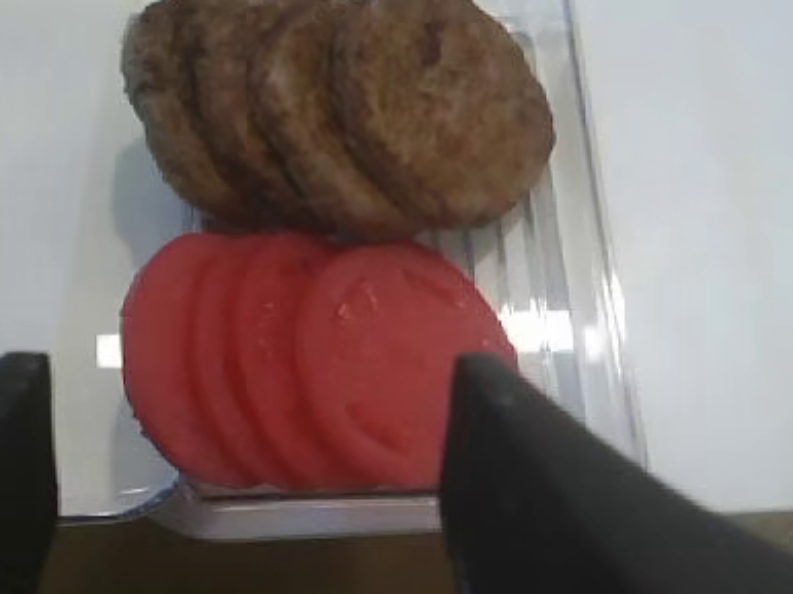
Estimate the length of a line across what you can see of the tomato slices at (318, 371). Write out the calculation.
Physical size ≈ 8.0 cm
Edges: (316, 493), (321, 242)
Size in pixels = √((321 − 316)² + (493 − 242)²) = 251 px
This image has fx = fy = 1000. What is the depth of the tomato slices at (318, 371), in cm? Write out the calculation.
Distance = focal length × physical size / size in pixels = 1000 × 8.0 / 251 = 31.9 cm
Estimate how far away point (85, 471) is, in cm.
34.8
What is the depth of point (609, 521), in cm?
8.0
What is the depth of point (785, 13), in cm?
37.9
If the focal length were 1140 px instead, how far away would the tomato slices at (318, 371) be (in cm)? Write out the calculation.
Distance = focal length × physical size / size in pixels = 1140 × 8.0 / 251 = 36.3 cm
